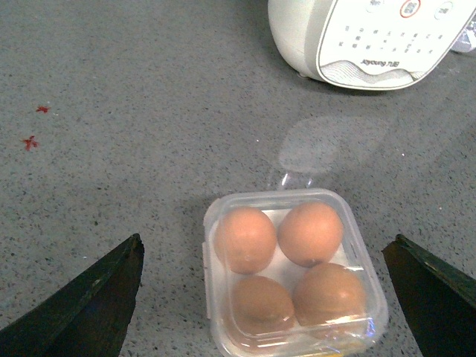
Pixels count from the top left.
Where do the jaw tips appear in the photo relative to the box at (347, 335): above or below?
above
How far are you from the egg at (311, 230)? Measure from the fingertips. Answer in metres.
0.098 meters
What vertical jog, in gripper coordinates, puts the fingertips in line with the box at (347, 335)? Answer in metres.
down: 0.085 meters
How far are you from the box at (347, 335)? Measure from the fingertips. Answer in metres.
0.102 meters
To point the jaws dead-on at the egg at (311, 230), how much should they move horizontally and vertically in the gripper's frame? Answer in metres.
right: 0.039 meters, down: 0.053 meters
